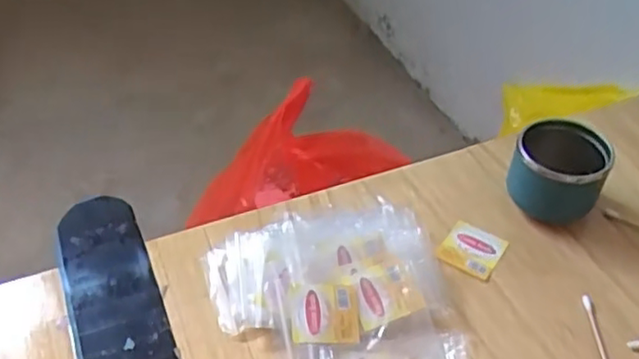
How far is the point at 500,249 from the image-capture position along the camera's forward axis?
47.0 cm

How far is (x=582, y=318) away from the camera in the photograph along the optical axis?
0.432 m

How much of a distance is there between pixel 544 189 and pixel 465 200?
61 mm

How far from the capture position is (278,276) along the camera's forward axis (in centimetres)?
42.4

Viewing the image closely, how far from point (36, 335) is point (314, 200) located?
221 mm

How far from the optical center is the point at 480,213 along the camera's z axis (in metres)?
0.502

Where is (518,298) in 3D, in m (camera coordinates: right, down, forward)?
(0.133, 0.080, 0.445)

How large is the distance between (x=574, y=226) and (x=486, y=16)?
99.3 cm

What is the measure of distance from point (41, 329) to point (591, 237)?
39.1 centimetres

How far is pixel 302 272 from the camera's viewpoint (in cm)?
43.2

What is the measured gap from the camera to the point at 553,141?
1.608ft

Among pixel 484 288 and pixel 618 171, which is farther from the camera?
pixel 618 171

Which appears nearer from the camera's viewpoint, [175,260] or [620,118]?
[175,260]

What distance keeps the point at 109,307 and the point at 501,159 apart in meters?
0.326

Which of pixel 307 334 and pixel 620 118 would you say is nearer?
pixel 307 334

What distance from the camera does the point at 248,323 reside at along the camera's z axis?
16.28 inches

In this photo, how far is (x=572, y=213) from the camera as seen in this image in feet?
1.593

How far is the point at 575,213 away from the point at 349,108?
97.0cm

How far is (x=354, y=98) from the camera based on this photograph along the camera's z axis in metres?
1.442

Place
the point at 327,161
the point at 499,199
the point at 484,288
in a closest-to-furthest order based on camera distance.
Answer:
the point at 484,288 → the point at 499,199 → the point at 327,161

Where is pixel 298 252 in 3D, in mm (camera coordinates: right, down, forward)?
(-14, 50, 442)

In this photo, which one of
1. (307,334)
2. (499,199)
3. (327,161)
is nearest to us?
(307,334)

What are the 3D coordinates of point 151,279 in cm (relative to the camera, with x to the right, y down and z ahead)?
(-11.9, 7.1, 45.3)
